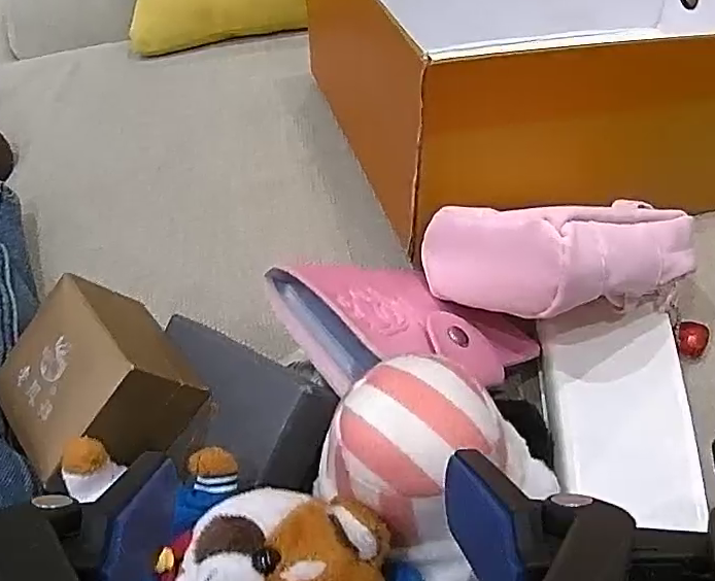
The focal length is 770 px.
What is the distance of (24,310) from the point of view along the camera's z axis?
314 mm

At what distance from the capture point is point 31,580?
7.7 centimetres

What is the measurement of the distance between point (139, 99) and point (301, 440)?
0.352 m

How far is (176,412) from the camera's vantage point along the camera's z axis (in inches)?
9.93

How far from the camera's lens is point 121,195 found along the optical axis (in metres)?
0.439

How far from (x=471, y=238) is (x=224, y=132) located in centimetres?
24.4

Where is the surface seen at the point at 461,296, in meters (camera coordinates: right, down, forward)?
(0.038, 0.002, 0.286)

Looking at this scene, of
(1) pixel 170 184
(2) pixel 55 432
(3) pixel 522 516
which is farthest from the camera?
(1) pixel 170 184

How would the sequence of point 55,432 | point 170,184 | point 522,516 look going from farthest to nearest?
point 170,184 > point 55,432 > point 522,516

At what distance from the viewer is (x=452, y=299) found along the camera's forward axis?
288mm

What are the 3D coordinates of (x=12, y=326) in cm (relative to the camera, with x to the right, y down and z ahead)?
(-14.0, 1.5, 29.4)

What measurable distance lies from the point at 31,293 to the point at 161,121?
0.195m

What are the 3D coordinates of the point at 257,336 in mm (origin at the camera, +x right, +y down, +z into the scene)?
(-46, 21, 356)

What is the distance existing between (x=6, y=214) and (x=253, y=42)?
0.254 meters

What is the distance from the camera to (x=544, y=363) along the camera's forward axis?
30.4cm

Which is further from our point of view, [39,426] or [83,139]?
[83,139]

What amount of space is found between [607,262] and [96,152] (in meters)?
0.337

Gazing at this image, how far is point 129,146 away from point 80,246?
3.69 inches

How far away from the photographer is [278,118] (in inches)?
18.84

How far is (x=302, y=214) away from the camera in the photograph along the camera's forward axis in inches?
16.20

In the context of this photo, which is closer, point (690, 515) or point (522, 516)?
point (522, 516)

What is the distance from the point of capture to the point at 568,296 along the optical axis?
0.891 ft

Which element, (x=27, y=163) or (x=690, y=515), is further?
(x=27, y=163)
